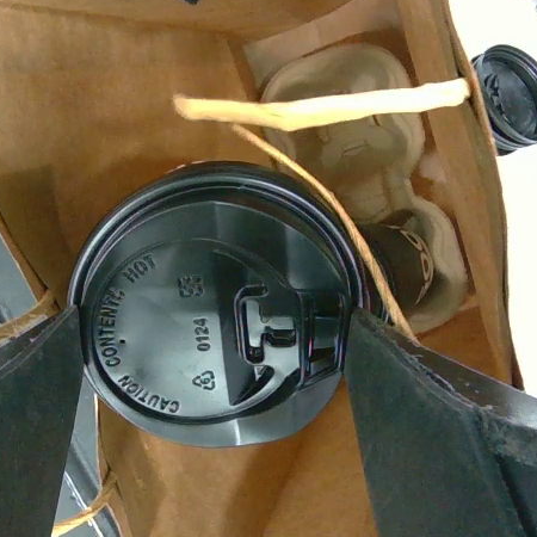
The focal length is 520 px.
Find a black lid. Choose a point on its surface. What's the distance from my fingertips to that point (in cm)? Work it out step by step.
Where the fingertips would meet: pixel (213, 320), depth: about 14.9 cm
Black lid: pixel (522, 100), depth: about 46.0 cm
Ahead = object depth - fingertip depth = 46.0 - 14.9 = 31.1 cm
Right of the fingertips: about 27.6 cm
Down from the fingertips: about -15.8 cm
Total distance = sqrt(ahead^2 + right^2 + down^2) = sqrt(31.1^2 + 27.6^2 + (-15.8)^2) = 44.5 cm
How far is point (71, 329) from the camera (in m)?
0.133
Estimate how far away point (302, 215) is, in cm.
13.6
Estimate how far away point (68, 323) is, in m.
0.131
